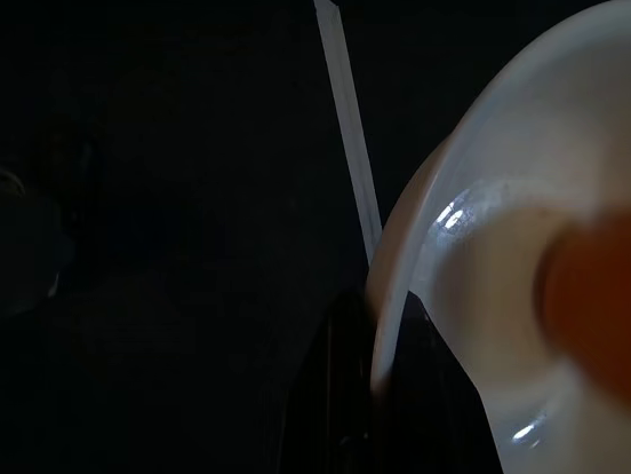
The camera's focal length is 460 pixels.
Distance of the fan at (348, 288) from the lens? Not in this picture.
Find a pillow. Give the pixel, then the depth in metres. No pillow visible.
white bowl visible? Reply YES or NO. YES.
